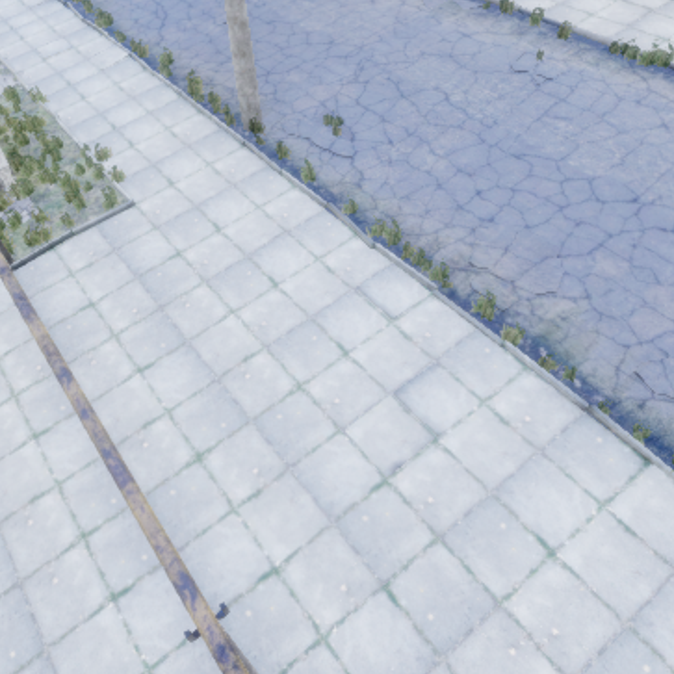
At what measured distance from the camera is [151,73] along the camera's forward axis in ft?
51.3

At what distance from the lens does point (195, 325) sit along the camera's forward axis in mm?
10624

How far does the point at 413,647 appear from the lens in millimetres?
7854

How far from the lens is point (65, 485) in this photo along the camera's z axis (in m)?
8.89

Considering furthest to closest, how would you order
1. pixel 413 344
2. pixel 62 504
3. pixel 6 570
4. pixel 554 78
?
pixel 554 78 → pixel 413 344 → pixel 62 504 → pixel 6 570

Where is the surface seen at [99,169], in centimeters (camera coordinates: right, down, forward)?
(-558, -393, 1296)

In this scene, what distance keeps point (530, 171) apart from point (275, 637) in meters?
9.99

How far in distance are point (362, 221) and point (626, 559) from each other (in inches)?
275

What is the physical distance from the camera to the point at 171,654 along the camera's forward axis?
7.69 metres

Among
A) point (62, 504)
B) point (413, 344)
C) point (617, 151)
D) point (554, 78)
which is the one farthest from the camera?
point (554, 78)

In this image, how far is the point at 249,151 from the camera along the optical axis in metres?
13.5

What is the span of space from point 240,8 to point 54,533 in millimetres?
10405

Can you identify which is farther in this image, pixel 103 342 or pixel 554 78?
pixel 554 78

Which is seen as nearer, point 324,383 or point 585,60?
point 324,383

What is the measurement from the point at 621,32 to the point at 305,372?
1276cm

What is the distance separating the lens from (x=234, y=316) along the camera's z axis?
10.7 m

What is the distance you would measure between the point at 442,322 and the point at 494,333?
33.1 inches

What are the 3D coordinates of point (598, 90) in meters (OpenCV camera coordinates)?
(5.93, -5.78, 14.42)

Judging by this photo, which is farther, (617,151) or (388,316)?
(617,151)

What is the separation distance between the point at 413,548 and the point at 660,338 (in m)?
5.33

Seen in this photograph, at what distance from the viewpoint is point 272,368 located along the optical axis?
33.2 ft

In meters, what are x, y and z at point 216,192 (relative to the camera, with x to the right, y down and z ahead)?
(-2.71, -3.24, 12.72)

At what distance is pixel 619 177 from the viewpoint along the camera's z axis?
1267 centimetres
